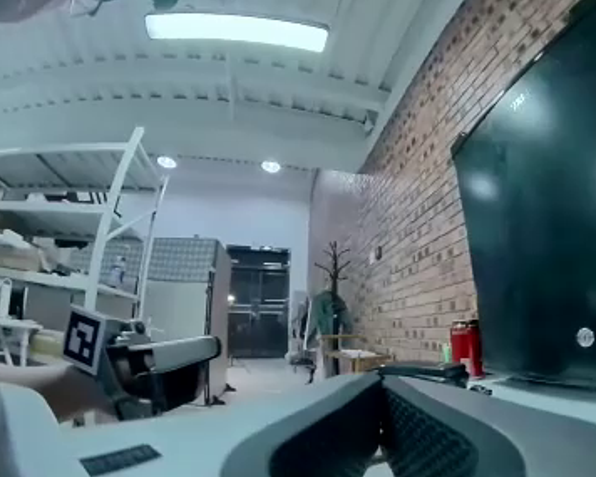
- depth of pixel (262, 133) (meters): 2.34
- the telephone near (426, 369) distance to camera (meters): 0.27
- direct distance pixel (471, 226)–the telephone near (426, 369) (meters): 0.27
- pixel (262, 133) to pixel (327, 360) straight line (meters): 2.10
